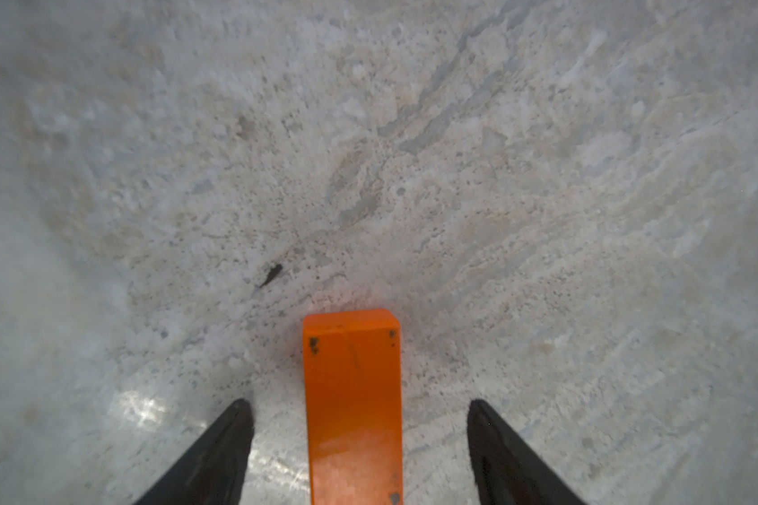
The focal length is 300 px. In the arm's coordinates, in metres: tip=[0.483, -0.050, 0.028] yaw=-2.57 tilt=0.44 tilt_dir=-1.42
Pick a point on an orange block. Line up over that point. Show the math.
Orange block: at (352, 405)
Spot straight below the gripper: (362, 411)
Error right in the picture ≈ -0.004 m
Error up in the picture ≈ 0.005 m
Picture right, in the arm's axes = (cos(yaw), sin(yaw)) = (cos(-2.57), sin(-2.57)) = (-0.841, -0.541)
Picture up, in the arm's axes = (-sin(yaw), cos(yaw)) = (0.541, -0.841)
Move = error right × picture right + error up × picture up = -0.004 × (-0.841, -0.541) + 0.005 × (0.541, -0.841) = (0.006, -0.002) m
Target = tip + move = (0.483, -0.050) + (0.006, -0.002) = (0.489, -0.052) m
Distance to move = √(0.006² + (-0.002)²) = 0.006 m
Already lined up (within 0.02 m)? 0.006 < 0.02, so yes
